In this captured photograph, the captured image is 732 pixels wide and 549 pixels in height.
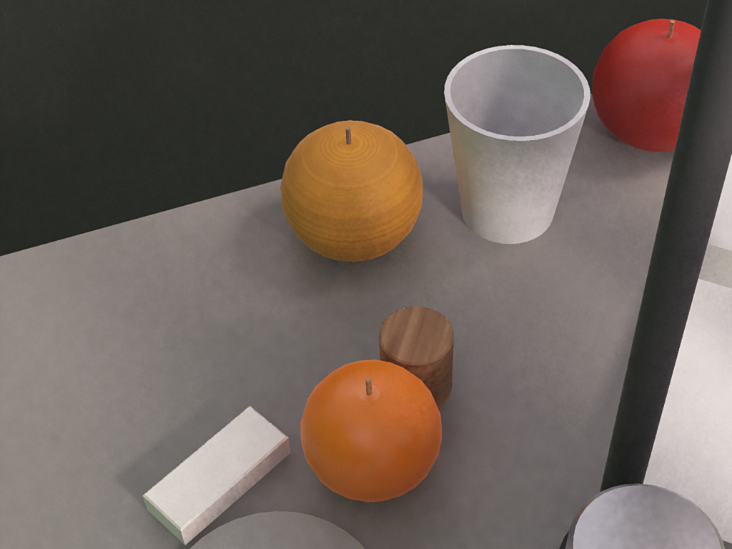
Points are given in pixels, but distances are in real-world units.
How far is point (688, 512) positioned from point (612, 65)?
1.006 ft

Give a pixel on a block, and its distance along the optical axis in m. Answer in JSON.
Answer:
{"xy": [216, 475], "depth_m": 0.550}

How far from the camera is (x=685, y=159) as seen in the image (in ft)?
1.20

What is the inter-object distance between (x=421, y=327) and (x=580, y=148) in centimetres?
19.6

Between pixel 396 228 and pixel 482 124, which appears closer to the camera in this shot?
pixel 396 228

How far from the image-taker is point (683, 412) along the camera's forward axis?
1.837 feet

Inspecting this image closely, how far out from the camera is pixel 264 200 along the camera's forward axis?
68.5 cm

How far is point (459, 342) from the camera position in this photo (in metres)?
0.61

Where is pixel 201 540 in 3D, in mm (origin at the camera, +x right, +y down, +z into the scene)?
(-74, 120, 541)

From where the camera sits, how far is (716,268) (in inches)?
15.85

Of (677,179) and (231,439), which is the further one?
(231,439)

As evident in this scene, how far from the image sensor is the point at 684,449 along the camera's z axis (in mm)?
547

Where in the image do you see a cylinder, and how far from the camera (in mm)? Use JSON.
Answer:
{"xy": [420, 347], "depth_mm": 559}

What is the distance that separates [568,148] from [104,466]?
0.28 metres

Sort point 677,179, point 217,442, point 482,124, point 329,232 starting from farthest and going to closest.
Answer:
1. point 482,124
2. point 329,232
3. point 217,442
4. point 677,179

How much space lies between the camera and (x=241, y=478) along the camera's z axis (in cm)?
54.9

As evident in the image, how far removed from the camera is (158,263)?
65.6 centimetres

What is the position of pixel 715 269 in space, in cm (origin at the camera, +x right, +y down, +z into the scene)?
(11.8, -0.2, 40.3)

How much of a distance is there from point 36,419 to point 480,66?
11.41 inches
